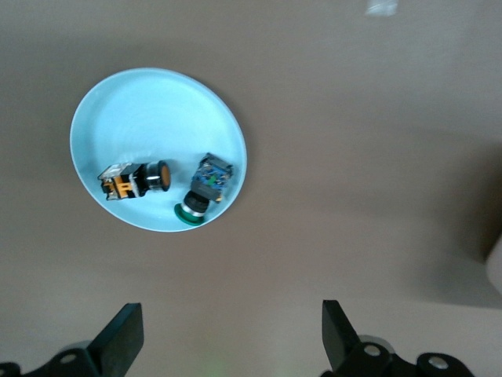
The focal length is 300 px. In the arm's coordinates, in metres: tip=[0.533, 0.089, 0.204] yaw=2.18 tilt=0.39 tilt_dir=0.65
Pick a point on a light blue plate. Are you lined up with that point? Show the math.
Light blue plate: pixel (145, 114)
Where the gripper would land: (240, 164)
Offset right in the picture ≈ -0.100 m
Offset up in the picture ≈ 0.058 m
Picture right, in the arm's axes = (cos(yaw), sin(yaw)) = (cos(2.18), sin(2.18)) = (-0.572, 0.820)
Picture up, in the arm's axes = (-sin(yaw), cos(yaw)) = (-0.820, -0.572)
Move = offset right × picture right + offset up × picture up = -0.100 × (-0.572, 0.820) + 0.058 × (-0.820, -0.572) = (0.010, -0.115) m
New position = tip + move = (0.533, 0.089) + (0.010, -0.115) = (0.543, -0.026) m
Length of the move = √(0.010² + (-0.115)²) = 0.115 m
Lined up (within 0.02 m)? 0.115 ≥ 0.02, so no
